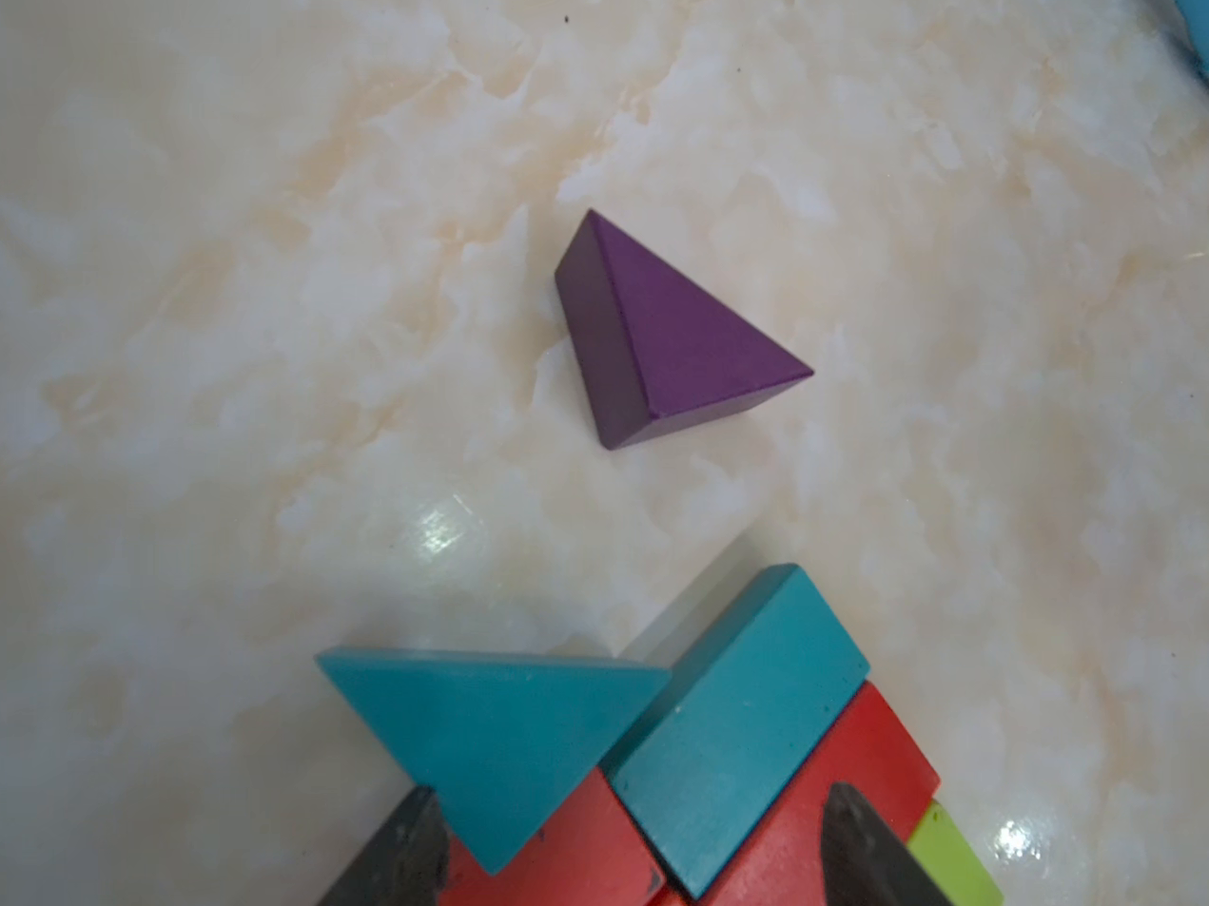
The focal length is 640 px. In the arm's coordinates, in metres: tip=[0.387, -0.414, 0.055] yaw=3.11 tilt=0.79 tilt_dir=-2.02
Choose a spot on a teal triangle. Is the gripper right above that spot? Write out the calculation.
Teal triangle: at (495, 747)
Spot straight below the gripper: (584, 784)
Offset right in the picture ~ -0.019 m
Offset up in the picture ~ 0.009 m
Picture right, in the arm's axes = (cos(yaw), sin(yaw)) = (cos(3.11), sin(3.11)) = (-1.000, 0.032)
Picture up, in the arm's axes = (-sin(yaw), cos(yaw)) = (-0.032, -1.000)
Move = offset right * picture right + offset up * picture up = -0.019 * (-1.000, 0.032) + 0.009 * (-0.032, -1.000) = (0.019, -0.010) m
Goal = tip + move = (0.387, -0.414) + (0.019, -0.010) = (0.406, -0.424) m
Distance to move = sqrt(0.019**2 + (-0.010)**2) = 0.021 m
Lined up (within 0.02 m)? 0.021 >= 0.02, so no
